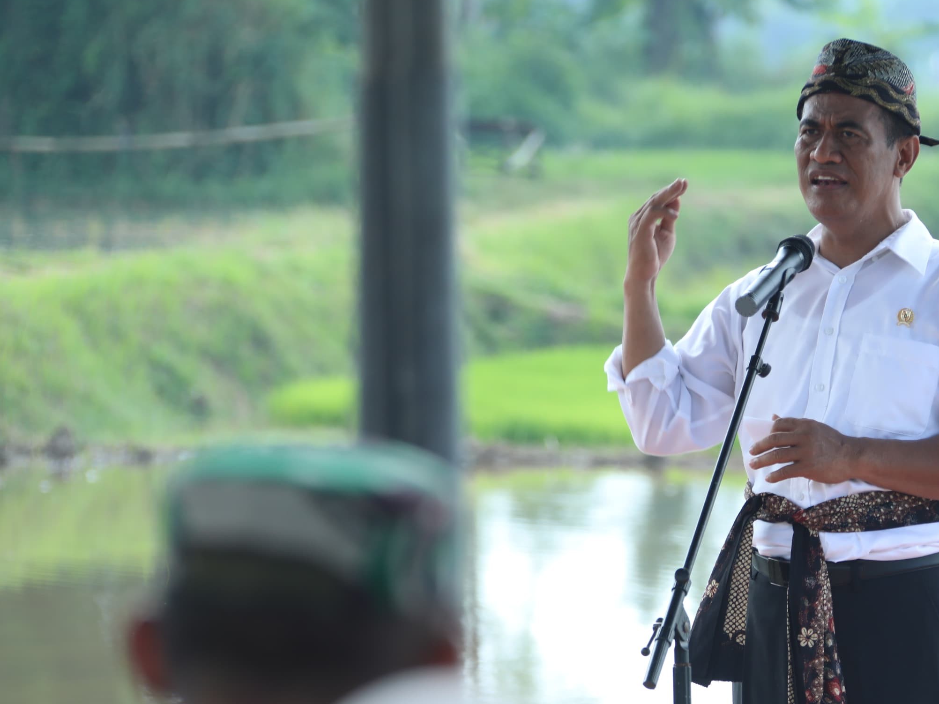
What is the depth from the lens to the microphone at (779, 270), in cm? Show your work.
Edge pixels: (805, 235), (743, 317)
Actual size across the line of sight: about 14.0 cm
Size in the image = sqrt((805 - 743)^2 + (317 - 235)^2) = 103 px
Focal length: about 7500 px
Depth = focal length * actual size / size in the image = 7500 * 14.0 / 103 = 1019.4 cm
